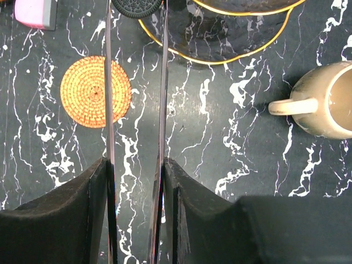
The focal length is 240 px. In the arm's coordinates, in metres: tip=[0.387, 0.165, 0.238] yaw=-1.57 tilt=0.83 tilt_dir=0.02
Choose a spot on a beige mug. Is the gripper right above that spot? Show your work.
Beige mug: at (349, 99)
Spot straight below the gripper: (144, 138)
Error right in the image ≈ 0.288 m
Error up in the image ≈ 0.055 m
Image right, in the arm's axes = (cos(yaw), sin(yaw)) = (cos(-1.57), sin(-1.57)) = (0.001, -1.000)
Image up, in the arm's axes = (-sin(yaw), cos(yaw)) = (1.000, 0.001)
Move = error right × image right + error up × image up = 0.288 × (0.001, -1.000) + 0.055 × (1.000, 0.001) = (0.055, -0.288) m
Target = tip + move = (0.387, 0.165) + (0.055, -0.288) = (0.442, -0.123) m
Length of the move = √(0.055² + (-0.288)²) = 0.293 m
Lined up (within 0.02 m)? 0.293 ≥ 0.02, so no
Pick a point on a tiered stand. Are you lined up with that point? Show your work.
Tiered stand: at (233, 27)
Spot straight below the gripper: (144, 138)
Error right in the image ≈ 0.137 m
Error up in the image ≈ 0.167 m
Image right, in the arm's axes = (cos(yaw), sin(yaw)) = (cos(-1.57), sin(-1.57)) = (0.001, -1.000)
Image up, in the arm's axes = (-sin(yaw), cos(yaw)) = (1.000, 0.001)
Move = error right × image right + error up × image up = 0.137 × (0.001, -1.000) + 0.167 × (1.000, 0.001) = (0.167, -0.137) m
Target = tip + move = (0.387, 0.165) + (0.167, -0.137) = (0.554, 0.028) m
Length of the move = √(0.167² + (-0.137)²) = 0.216 m
Lined up (within 0.02 m)? 0.216 ≥ 0.02, so no
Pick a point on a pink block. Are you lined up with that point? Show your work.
Pink block: at (32, 11)
Spot straight below the gripper: (144, 138)
Error right in the image ≈ -0.154 m
Error up in the image ≈ 0.184 m
Image right, in the arm's axes = (cos(yaw), sin(yaw)) = (cos(-1.57), sin(-1.57)) = (0.001, -1.000)
Image up, in the arm's axes = (-sin(yaw), cos(yaw)) = (1.000, 0.001)
Move = error right × image right + error up × image up = -0.154 × (0.001, -1.000) + 0.184 × (1.000, 0.001) = (0.184, 0.154) m
Target = tip + move = (0.387, 0.165) + (0.184, 0.154) = (0.571, 0.319) m
Length of the move = √(0.184² + 0.154²) = 0.240 m
Lined up (within 0.02 m)? 0.240 ≥ 0.02, so no
